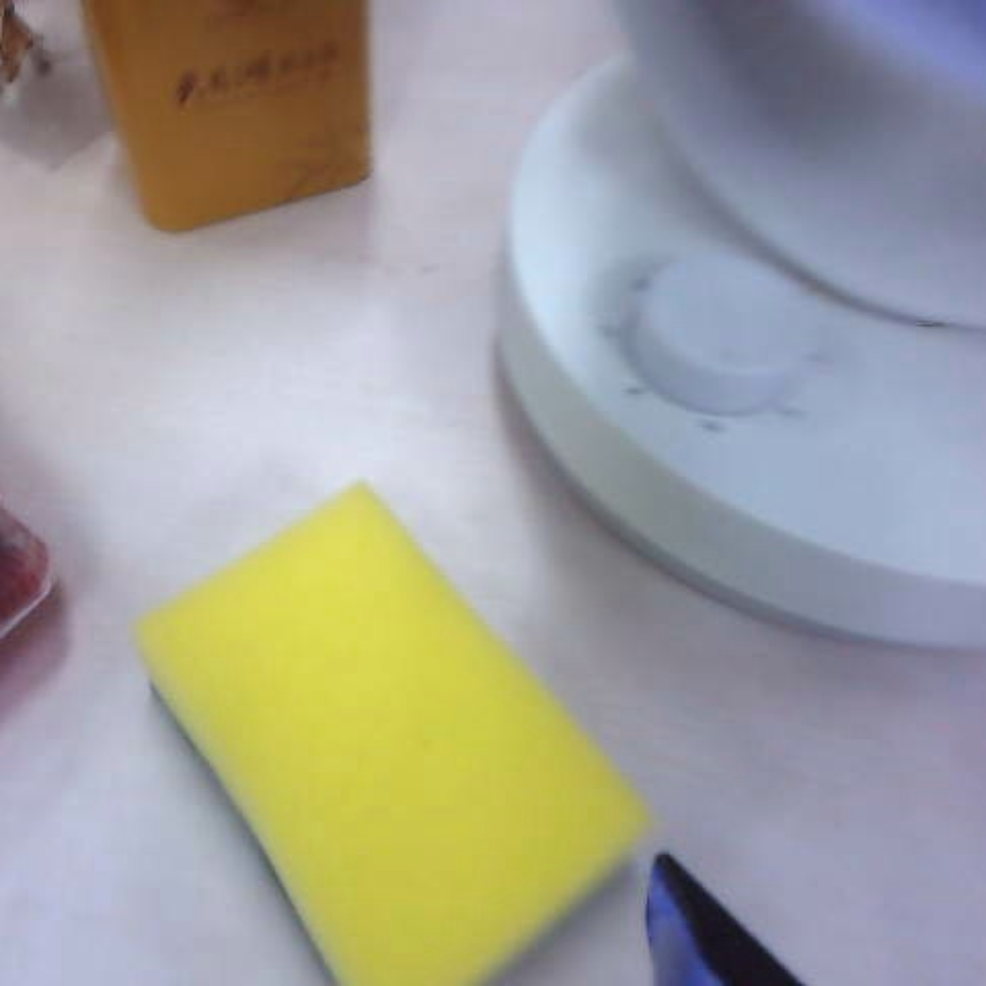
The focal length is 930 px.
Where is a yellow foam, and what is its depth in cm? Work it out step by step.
Position in the image: (424, 795)
Edge pixels: (271, 543), (523, 945)
Size in pixels = sqrt((523 - 271)^2 + (945 - 543)^2) = 474 px
True size: about 10.2 cm
Depth = focal length * true size / size in pixels = 930 * 10.2 / 474 = 20.0 cm
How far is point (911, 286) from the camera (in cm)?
22.6
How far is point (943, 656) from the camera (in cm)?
24.0
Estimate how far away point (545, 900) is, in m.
0.183
